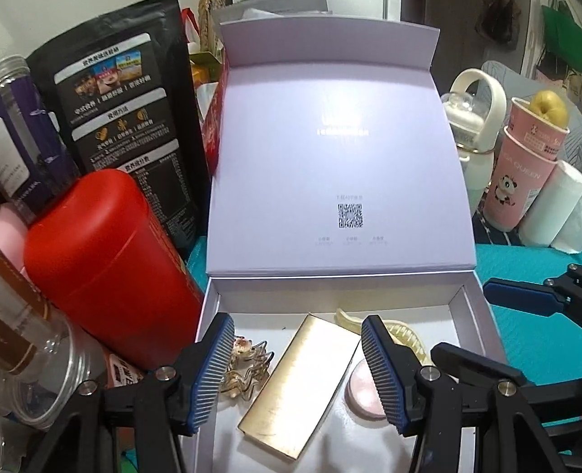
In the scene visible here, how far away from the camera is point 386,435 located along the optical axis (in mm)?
161

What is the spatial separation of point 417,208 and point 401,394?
0.565 feet

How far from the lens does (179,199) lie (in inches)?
9.71

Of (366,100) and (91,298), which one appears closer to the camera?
(91,298)

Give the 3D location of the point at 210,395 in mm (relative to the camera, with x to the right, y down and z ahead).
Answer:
(-27, 52, 78)

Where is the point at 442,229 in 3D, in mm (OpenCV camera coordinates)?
(124, -6, 203)

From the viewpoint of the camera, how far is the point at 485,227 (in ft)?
1.046

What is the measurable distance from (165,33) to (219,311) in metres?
0.239

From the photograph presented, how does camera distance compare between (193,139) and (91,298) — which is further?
(193,139)

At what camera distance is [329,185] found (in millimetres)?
216

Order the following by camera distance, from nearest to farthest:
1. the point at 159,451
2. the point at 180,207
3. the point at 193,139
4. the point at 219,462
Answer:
the point at 159,451 < the point at 219,462 < the point at 193,139 < the point at 180,207

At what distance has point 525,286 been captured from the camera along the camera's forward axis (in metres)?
0.122

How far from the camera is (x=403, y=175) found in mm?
215

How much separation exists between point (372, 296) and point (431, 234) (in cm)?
7.1

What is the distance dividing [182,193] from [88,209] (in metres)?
0.122

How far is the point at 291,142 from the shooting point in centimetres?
22.7

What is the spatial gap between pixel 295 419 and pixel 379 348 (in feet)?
0.319

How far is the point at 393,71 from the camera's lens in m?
0.244

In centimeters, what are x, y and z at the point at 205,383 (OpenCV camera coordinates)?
(-2.7, 4.6, 7.5)

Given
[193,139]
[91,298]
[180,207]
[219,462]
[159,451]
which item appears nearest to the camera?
[159,451]

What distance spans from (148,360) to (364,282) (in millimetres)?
184

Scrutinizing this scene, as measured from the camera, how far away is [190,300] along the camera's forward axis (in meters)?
0.204

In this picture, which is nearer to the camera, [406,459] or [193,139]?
[406,459]
